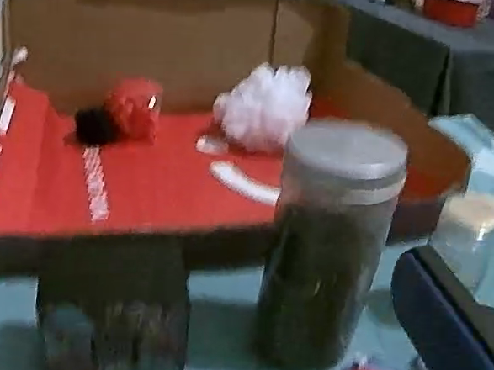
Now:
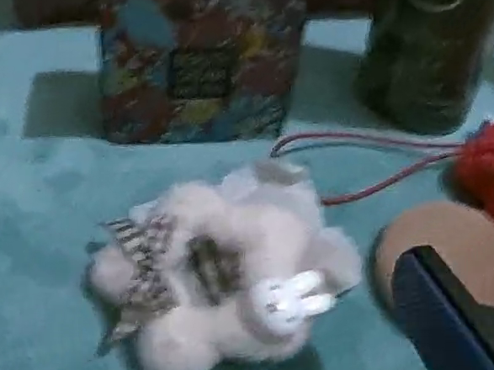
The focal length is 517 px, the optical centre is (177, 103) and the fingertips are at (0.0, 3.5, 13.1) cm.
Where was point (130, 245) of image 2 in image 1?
out of view
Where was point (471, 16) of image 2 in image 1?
[332, 293]
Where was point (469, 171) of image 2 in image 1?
out of view
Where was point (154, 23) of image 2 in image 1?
[77, 319]
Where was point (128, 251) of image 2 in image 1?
out of view
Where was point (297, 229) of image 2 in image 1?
out of view
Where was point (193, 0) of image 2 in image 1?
[105, 306]
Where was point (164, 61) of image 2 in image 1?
[87, 343]
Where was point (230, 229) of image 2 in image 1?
out of view
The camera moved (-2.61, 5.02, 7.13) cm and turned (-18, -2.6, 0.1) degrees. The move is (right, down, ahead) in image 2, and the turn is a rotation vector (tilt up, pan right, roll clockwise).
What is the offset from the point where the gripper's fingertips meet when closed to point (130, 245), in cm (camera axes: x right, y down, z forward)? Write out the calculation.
In image 1: out of view, so can't triangulate
Depth ≈ 13.8 cm
Right of the camera = (x - centre x) * depth / focal length = (130 - 177) * 13.8 / 517 = -1.3 cm
Down from the camera = (y - centre y) * depth / focal length = (245 - 103) * 13.8 / 517 = 3.8 cm
Offset = (right, down, depth) - fingertips = (-1.3, 3.8, 13.8) - (0.0, 3.5, 13.1) = (-1.3, 0.3, 0.7) cm
Would closing now pinch that exact spot? maybe
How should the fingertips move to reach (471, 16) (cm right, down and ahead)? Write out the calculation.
In image 1: (332, 293)
Lens distortion: too large to triangulate
Depth ≈ 16.7 cm
Right of the camera ≈ 10.9 cm
Down from the camera ≈ -3.2 cm
Offset = (right, down, depth) - fingertips = (10.9, -3.2, 16.7) - (0.0, 3.5, 13.1) = (10.9, -6.7, 3.6) cm
Would closing now pinch that exact spot? no
